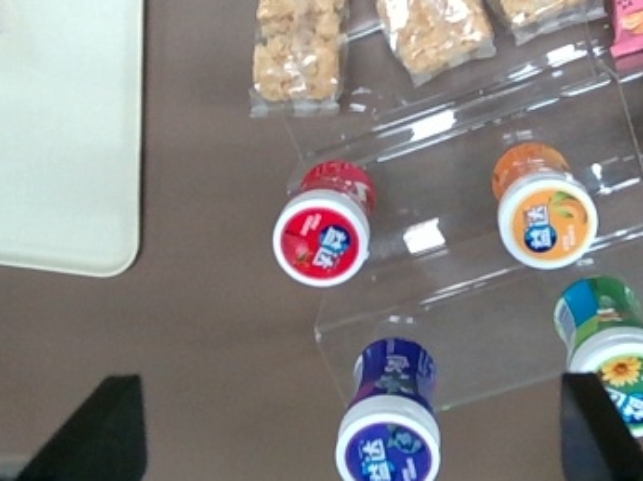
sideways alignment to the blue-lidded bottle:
Right by 0.002 m.
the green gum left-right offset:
Right by 0.117 m.
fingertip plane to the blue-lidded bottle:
0.198 m.
